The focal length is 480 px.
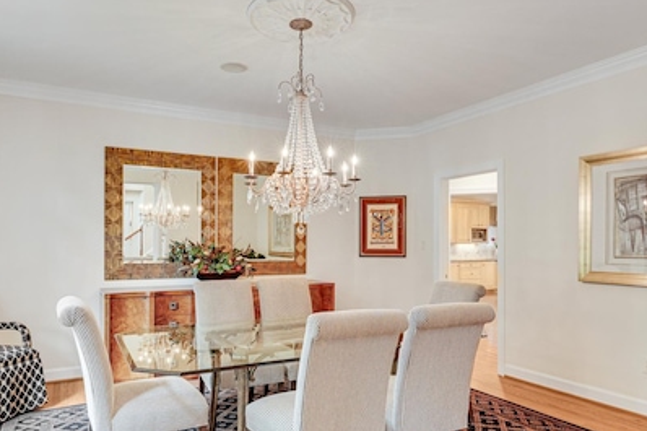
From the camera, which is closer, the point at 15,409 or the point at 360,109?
the point at 15,409

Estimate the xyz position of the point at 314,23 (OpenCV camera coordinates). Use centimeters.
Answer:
(-6, -115, 301)

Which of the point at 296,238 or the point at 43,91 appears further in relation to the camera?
the point at 296,238

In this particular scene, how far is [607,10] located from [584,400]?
2.87m

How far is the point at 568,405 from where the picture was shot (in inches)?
149

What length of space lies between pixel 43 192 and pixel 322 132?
3040 millimetres

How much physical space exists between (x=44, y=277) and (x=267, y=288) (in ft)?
7.09

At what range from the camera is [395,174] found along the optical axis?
5.87 metres

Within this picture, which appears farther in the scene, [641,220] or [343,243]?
[343,243]

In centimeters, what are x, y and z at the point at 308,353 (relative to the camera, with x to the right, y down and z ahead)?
(-6, 56, 190)

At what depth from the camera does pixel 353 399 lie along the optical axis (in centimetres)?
206

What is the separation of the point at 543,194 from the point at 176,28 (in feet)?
10.8

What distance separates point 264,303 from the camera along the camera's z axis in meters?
3.64

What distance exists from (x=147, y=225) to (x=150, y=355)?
2.47 meters

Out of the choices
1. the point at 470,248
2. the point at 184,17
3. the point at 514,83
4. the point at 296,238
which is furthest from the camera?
the point at 470,248

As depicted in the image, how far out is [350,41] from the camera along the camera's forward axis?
339 cm

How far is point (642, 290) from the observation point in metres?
3.64

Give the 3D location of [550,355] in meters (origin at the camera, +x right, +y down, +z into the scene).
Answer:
(1.97, 1.23, 4.23)

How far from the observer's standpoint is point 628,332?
12.1 ft

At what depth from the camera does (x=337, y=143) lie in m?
5.89

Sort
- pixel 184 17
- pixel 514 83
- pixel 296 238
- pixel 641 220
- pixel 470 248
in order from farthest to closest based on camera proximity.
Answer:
pixel 470 248 → pixel 296 238 → pixel 514 83 → pixel 641 220 → pixel 184 17

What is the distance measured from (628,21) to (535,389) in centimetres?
291

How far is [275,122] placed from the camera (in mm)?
5447
